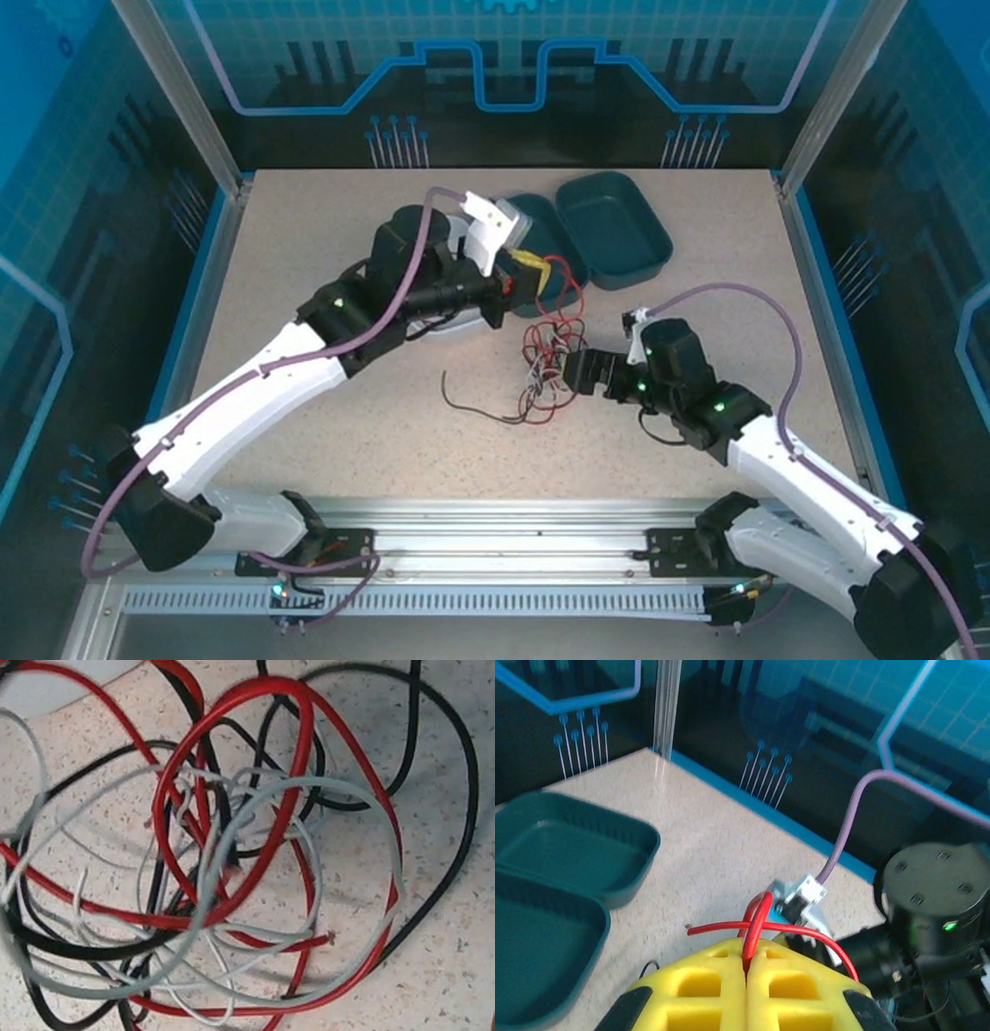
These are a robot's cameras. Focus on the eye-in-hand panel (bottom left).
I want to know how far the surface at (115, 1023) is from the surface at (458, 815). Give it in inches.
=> Approximately 7.2 in
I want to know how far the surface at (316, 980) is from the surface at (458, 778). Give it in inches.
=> Approximately 3.8 in
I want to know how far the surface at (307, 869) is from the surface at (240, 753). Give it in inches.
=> Approximately 2.6 in
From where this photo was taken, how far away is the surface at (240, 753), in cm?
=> Approximately 26.5 cm
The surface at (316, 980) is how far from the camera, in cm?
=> Approximately 22.8 cm
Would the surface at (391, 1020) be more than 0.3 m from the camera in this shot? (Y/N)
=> N
